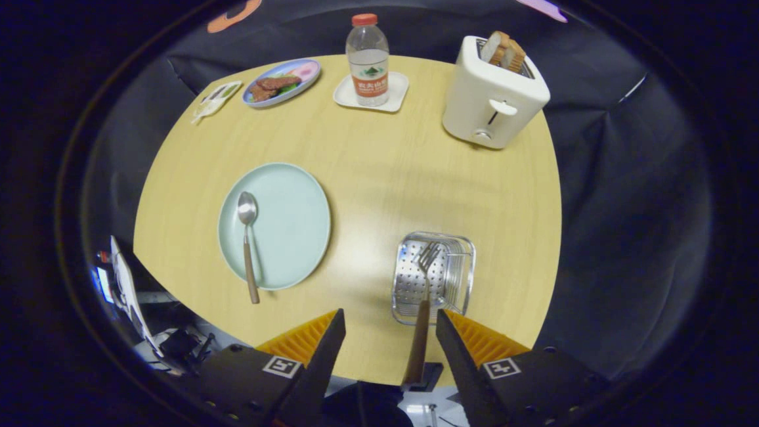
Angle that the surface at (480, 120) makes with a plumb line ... 1°
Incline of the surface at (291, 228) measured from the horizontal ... 2°
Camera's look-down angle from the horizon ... 77°
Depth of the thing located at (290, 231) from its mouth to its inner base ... 0.8in
